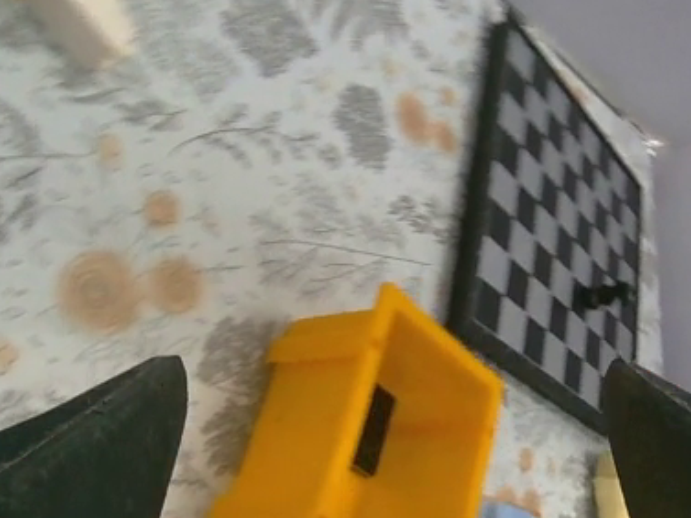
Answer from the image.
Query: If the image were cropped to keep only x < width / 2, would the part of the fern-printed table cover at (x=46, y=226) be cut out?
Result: no
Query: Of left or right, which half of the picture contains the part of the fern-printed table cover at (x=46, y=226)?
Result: left
